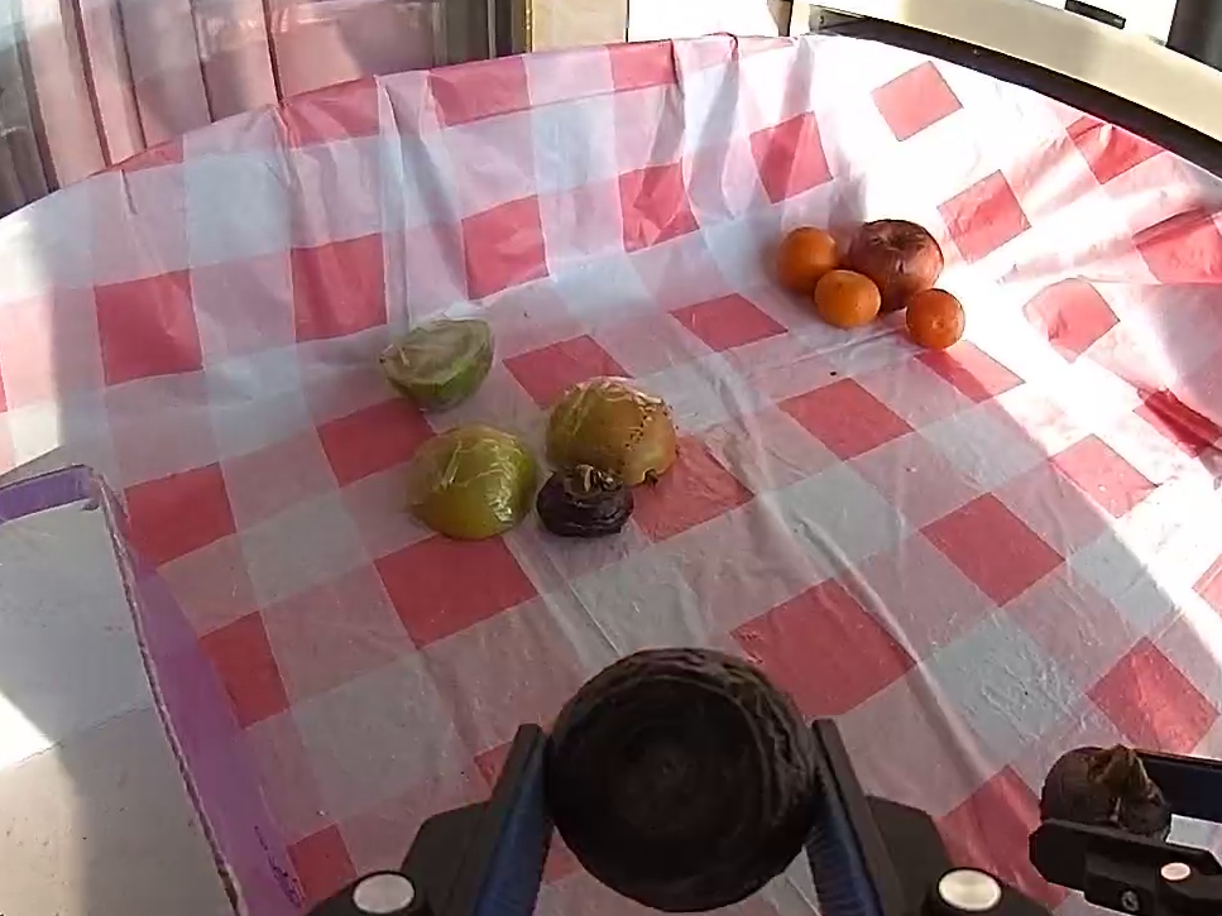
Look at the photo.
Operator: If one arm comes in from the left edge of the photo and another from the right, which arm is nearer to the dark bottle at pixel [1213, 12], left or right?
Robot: right
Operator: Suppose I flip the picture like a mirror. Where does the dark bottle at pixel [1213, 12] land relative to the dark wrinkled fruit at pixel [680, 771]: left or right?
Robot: left
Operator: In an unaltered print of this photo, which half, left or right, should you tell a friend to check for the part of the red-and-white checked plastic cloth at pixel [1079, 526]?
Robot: right
